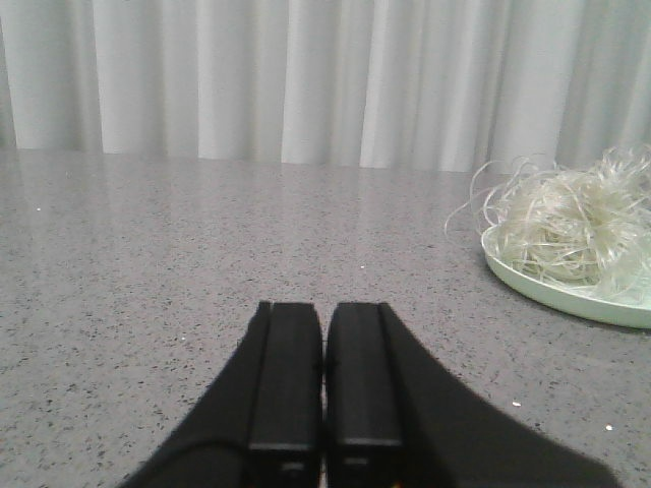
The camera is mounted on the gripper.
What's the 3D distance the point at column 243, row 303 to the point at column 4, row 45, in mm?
655
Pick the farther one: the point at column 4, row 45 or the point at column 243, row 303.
point at column 4, row 45
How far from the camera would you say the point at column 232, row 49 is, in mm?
756
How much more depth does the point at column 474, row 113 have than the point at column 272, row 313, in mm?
667
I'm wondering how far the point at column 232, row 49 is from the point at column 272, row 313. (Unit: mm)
717
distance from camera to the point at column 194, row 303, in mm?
349
